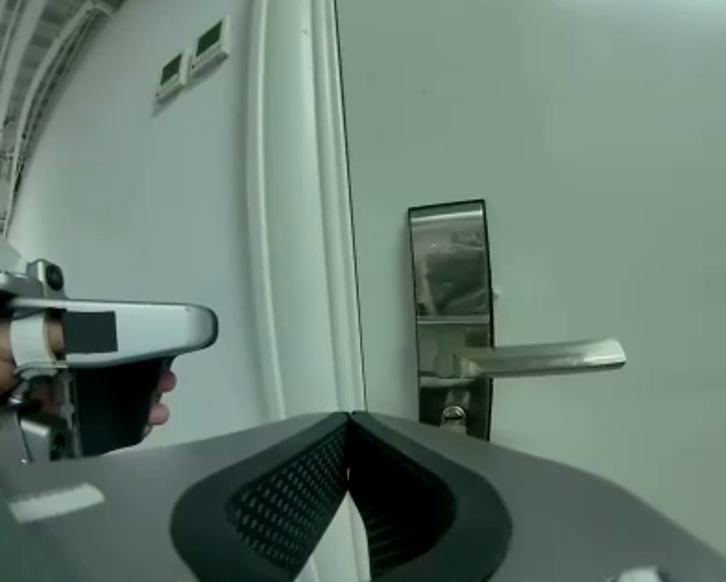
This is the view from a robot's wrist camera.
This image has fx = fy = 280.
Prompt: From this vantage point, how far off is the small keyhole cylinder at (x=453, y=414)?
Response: About 24.5 cm.

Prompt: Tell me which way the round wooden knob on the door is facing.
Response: There's no round wooden knob; the door has a metal lever handle.

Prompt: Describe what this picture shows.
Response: A wide-angle view from a gripper shows a pale door with a shiny metal handle, a white wall with two small panels, and a hand holding a device at the left.

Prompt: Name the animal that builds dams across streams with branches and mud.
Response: The beaver

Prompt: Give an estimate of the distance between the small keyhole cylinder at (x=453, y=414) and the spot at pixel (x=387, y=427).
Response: About 18.3 cm.

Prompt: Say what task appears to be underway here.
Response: Someone seems to be using a hand-held gripper to reach for a door handle, probably to open the door.

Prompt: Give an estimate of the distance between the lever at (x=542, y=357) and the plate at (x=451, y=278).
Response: About 9.6 cm.

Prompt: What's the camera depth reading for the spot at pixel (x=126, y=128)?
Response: About 44.8 cm.

